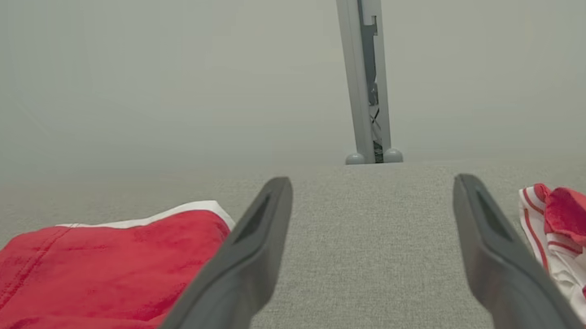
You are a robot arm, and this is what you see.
> I'd like the distance from the camera to pixel (341, 43). I need it in centimetres. Digits only.
71.8
> Depth estimate for pixel (571, 165), please. I need it in centimetres. Digits only.
42.3
> Pixel (432, 29) — depth, in centimetres? Digits only.
67.0
> Can you tell how far pixel (78, 148) is from the camera, in centimetres? Digits only.
94.4
> Distance from pixel (341, 43) to pixel (205, 20), in centimetres? Digits only.
24.9
